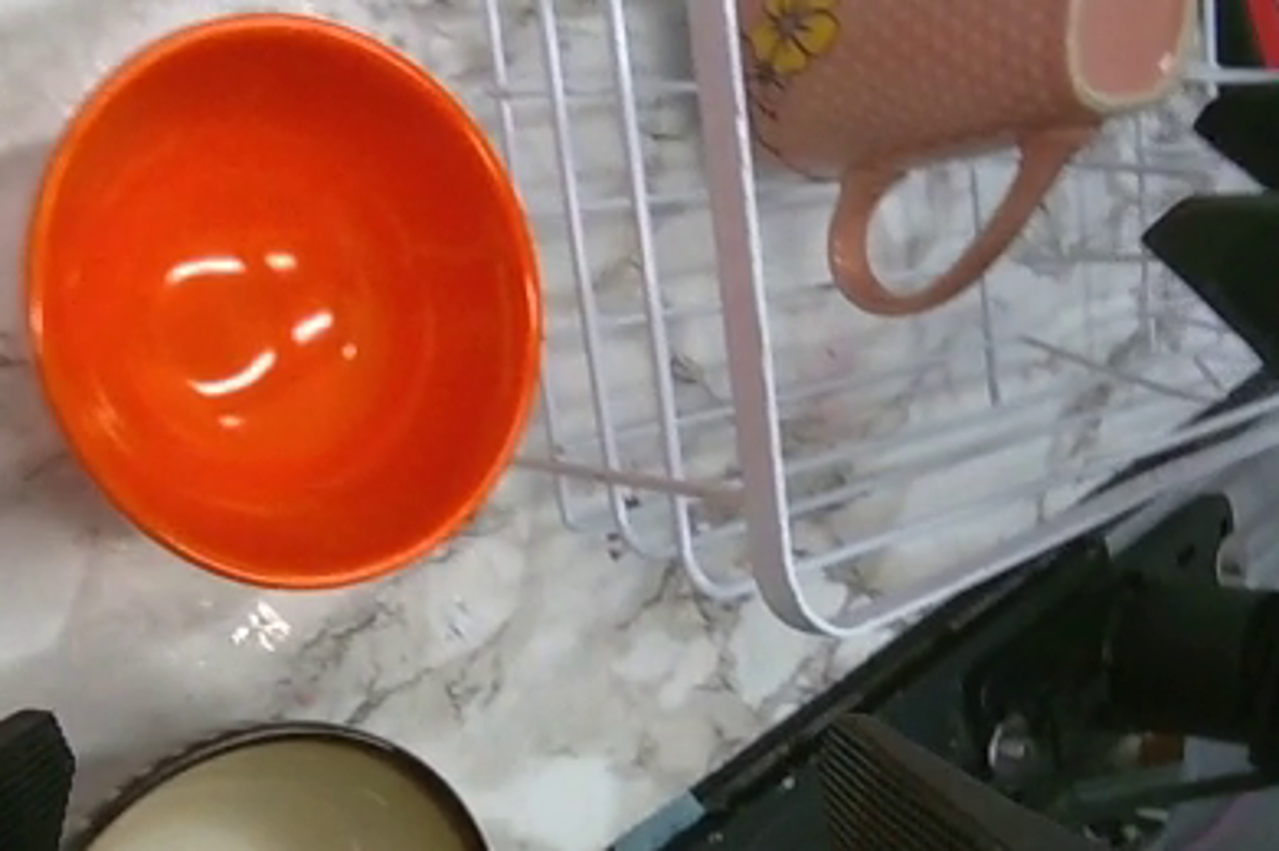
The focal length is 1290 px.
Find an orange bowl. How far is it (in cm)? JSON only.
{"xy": [279, 237], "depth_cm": 27.9}
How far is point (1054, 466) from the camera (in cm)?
50.9
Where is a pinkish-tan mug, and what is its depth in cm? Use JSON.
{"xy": [933, 4], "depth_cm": 30.6}
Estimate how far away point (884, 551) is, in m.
0.453
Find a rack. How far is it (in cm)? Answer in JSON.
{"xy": [832, 463], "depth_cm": 43.0}
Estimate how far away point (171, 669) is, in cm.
30.2
